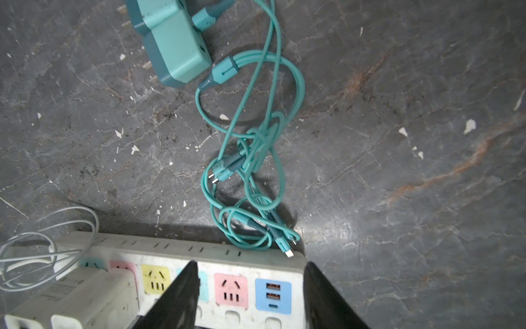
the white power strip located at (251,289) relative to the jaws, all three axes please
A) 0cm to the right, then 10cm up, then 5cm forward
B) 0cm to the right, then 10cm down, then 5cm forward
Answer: B)
